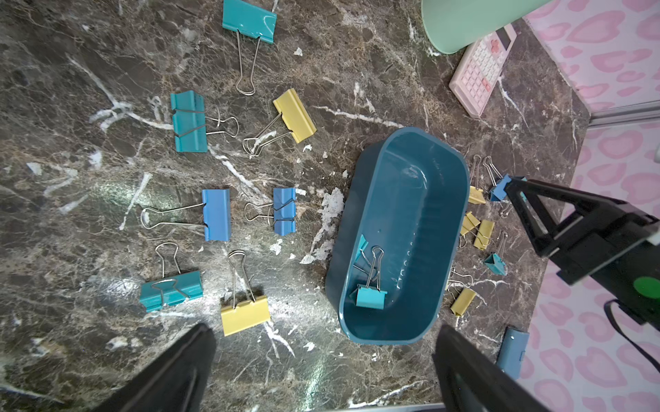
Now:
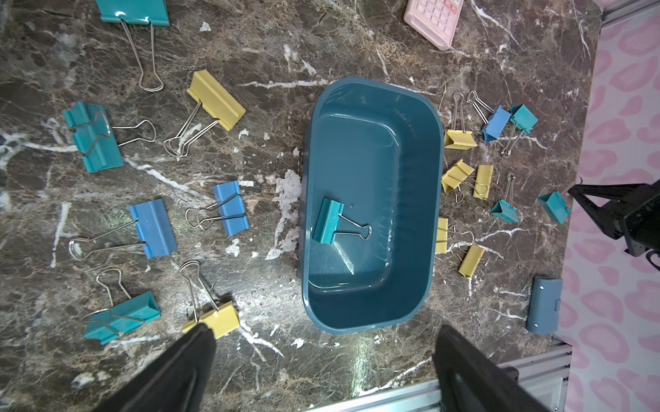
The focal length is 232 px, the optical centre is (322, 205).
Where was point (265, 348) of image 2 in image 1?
[281, 345]
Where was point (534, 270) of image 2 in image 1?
[508, 321]
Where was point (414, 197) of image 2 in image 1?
[432, 235]
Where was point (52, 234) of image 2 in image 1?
[129, 199]
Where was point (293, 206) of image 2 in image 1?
[333, 221]
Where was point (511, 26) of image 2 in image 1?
[525, 111]
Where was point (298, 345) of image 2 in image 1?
[309, 348]
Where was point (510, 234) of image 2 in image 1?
[495, 284]
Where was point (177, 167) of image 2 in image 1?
[248, 164]
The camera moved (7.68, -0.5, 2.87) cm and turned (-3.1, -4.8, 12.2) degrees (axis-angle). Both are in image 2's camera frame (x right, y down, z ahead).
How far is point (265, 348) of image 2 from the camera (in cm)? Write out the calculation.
Same point in image 1: (281, 345)
Lens distortion: small, but non-square pixels can throw off triangulation
Depth by eye ≈ 28.1 cm
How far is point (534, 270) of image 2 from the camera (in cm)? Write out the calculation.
Same point in image 1: (508, 321)
Lens distortion: small, but non-square pixels can throw off triangulation
Depth by eye ≈ 47.4 cm
